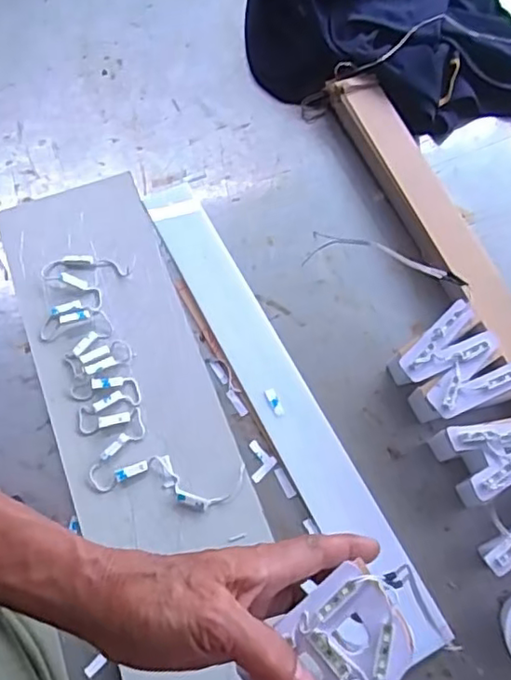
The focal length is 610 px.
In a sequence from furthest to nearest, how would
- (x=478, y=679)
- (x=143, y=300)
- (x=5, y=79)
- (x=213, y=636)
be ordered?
(x=5, y=79)
(x=143, y=300)
(x=478, y=679)
(x=213, y=636)

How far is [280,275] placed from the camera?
22.82 inches

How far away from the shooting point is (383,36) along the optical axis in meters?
0.626

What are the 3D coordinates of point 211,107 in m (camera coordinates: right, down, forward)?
(-0.046, -0.245, 0.635)

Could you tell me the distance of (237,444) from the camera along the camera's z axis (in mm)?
520

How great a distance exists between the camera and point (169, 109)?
639 mm

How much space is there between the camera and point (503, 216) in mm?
617

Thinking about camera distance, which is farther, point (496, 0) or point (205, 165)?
point (496, 0)

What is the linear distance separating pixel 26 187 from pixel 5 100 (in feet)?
0.399

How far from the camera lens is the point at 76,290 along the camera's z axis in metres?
0.551

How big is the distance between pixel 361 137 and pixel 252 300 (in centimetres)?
21.4

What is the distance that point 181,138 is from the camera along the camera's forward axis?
627 mm

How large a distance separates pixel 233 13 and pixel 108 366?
447mm

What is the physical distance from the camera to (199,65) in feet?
2.188

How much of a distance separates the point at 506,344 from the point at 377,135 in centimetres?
24.6

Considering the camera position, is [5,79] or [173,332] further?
[5,79]

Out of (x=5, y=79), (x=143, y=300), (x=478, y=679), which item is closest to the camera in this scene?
(x=478, y=679)

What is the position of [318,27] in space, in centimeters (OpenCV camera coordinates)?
(6.5, -31.9, 61.4)

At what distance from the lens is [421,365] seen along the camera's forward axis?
0.504 m

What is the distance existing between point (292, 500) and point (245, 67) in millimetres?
465

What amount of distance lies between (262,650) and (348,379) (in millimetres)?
280

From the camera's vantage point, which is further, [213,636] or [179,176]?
[179,176]

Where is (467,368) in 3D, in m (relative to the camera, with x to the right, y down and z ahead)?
(0.172, 0.023, 0.506)
